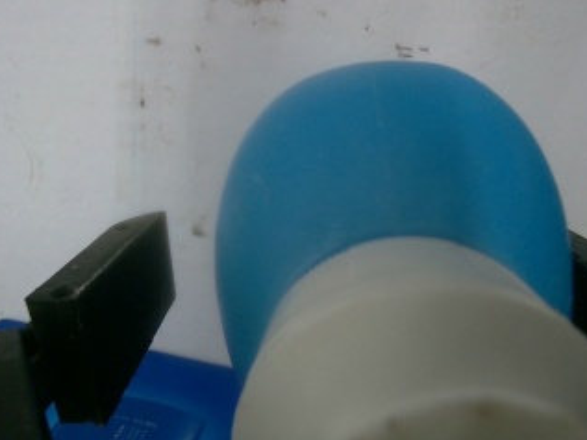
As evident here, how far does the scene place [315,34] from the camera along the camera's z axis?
0.648 feet

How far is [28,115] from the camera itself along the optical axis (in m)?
0.224

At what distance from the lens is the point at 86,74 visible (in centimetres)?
21.5

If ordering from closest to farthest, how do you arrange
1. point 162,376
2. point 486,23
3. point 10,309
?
point 486,23 < point 162,376 < point 10,309

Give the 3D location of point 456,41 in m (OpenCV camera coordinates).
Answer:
(0.078, -0.086, 0.192)

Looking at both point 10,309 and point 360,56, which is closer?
point 360,56

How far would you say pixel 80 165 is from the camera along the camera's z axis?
22.8 centimetres

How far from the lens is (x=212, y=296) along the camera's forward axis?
24.1 cm

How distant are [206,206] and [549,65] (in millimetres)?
187

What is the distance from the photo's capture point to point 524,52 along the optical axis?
7.46 inches

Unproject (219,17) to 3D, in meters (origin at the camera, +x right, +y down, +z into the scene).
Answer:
(-0.037, -0.101, 0.200)

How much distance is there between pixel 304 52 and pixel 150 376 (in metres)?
0.198

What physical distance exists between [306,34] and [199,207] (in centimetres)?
10.8

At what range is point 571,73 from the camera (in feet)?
0.623

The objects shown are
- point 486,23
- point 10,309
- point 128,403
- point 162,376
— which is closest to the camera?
point 486,23

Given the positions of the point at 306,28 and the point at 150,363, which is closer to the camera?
the point at 306,28

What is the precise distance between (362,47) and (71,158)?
0.170 metres

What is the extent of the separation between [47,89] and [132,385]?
0.557ft

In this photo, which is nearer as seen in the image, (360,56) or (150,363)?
(360,56)

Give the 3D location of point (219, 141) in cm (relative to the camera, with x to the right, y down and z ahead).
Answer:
(-4.0, -4.2, 21.6)

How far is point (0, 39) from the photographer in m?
0.215

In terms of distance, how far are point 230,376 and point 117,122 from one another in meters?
0.161

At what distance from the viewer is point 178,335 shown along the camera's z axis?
25.1 centimetres
